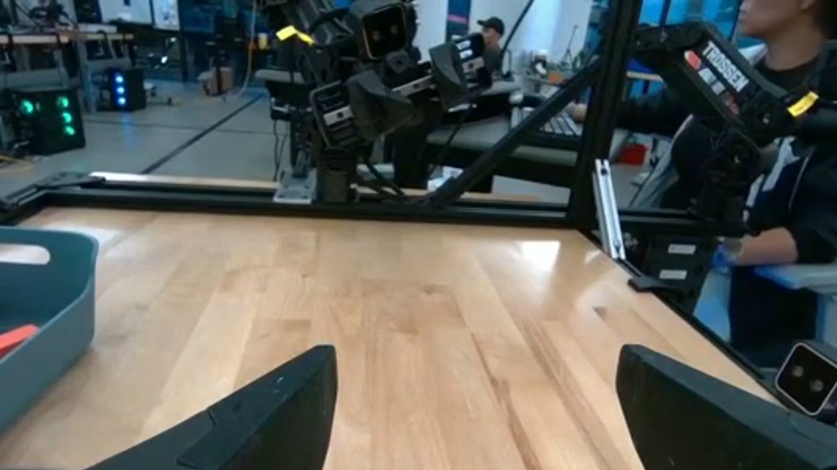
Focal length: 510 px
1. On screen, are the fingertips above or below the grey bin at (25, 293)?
below
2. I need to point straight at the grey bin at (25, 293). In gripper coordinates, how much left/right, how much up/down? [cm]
31.8 to the left, then 8.0 down
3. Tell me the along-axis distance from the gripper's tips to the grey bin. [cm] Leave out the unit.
26.3
